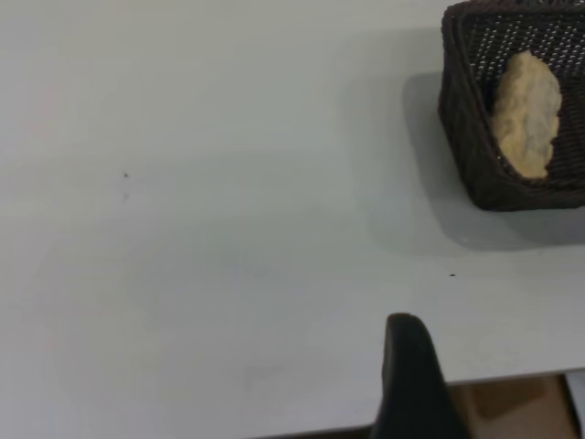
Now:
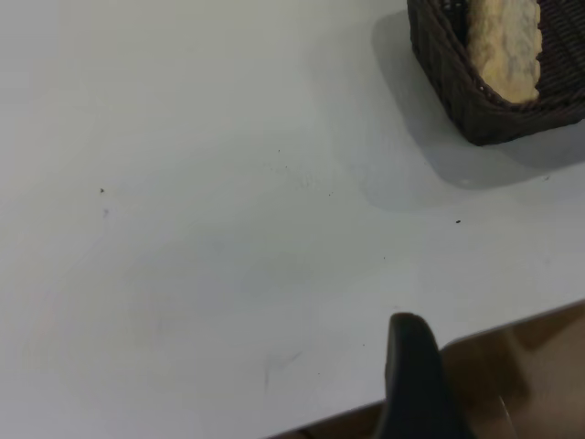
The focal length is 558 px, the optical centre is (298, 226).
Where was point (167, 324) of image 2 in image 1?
[162, 315]
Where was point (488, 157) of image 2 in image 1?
[490, 222]
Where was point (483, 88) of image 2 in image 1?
[500, 157]
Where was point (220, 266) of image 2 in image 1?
[223, 271]
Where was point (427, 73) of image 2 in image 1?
[448, 134]
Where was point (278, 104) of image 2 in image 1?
[305, 133]
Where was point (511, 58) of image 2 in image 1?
[529, 136]
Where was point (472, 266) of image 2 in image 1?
[458, 320]
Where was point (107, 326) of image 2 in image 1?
[103, 306]
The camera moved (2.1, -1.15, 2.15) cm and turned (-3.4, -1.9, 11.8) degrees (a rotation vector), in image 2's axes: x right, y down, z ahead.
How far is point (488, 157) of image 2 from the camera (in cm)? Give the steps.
Same point in image 1: (490, 222)
Lens distortion: small
Without the rotation = (490, 222) rotated by (3.4, 1.9, -11.8) degrees = (503, 147)
Shift in x = 503 - 488 = 15 px
Pixels from centre = 503 - 298 = 205 px
Depth = (focal length · move right - pixels from centre · move ahead) / shift = (558 · 2.1 - 205 · 2.15) / 15 = (1171.8 - 440.75) / 15 = 731.05 / 15 = 48.7 cm
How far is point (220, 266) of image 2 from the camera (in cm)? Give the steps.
Same point in image 1: (223, 271)
Lens distortion: small
Without the rotation = (223, 271) rotated by (3.4, 1.9, -11.8) degrees = (249, 250)
Shift in x = 249 - 220 = 29 px
Pixels from centre = 249 - 298 = -49 px
Depth = (focal length · move right - pixels from centre · move ahead) / shift = (558 · 2.1 - (-49) · 2.15) / 29 = (1171.8 - (-105.35)) / 29 = 1277.15 / 29 = 44.0 cm
